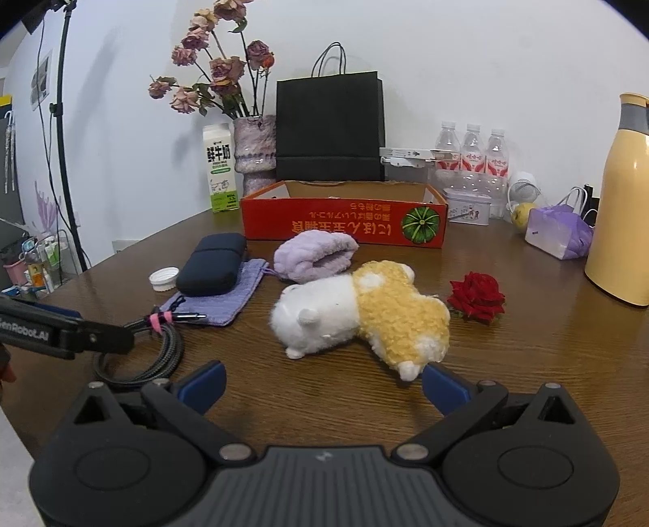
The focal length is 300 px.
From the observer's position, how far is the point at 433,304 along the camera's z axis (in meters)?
0.197

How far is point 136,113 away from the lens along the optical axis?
83.0cm

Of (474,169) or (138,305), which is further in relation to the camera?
(474,169)

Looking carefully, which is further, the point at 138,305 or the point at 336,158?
the point at 336,158

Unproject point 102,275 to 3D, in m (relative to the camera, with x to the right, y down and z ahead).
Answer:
(-0.376, -0.028, 0.407)

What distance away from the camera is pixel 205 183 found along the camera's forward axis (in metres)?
0.888

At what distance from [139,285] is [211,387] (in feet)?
1.083

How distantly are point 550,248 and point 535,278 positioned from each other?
0.465ft

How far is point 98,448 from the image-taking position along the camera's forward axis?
0.146 feet

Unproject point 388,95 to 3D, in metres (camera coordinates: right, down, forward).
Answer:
(0.156, -0.485, 0.617)

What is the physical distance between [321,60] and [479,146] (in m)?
0.458

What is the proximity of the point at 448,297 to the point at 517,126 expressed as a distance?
583 mm

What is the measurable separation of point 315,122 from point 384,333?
1.914ft

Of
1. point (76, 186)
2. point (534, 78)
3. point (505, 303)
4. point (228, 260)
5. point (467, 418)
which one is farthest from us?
point (76, 186)

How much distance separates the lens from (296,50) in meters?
0.615

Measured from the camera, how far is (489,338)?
24.0 cm

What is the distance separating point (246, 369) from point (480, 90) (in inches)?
30.13

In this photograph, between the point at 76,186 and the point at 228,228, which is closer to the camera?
the point at 228,228

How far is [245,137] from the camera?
65.1 centimetres

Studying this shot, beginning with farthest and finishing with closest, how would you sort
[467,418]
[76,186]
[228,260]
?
[76,186]
[228,260]
[467,418]

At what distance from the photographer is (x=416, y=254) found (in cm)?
42.1

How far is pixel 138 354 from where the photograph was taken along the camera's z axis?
0.233 metres

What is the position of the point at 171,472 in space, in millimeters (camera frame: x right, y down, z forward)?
(-29, 35, 44)
